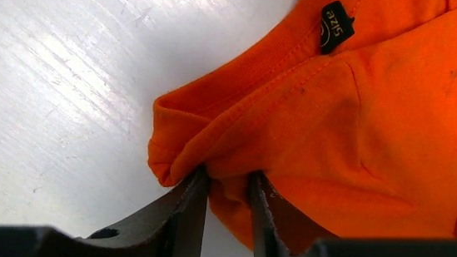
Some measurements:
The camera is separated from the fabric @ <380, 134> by 15.5 cm.
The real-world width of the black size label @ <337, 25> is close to 1.3 cm.
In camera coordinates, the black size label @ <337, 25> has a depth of 13.8 cm.
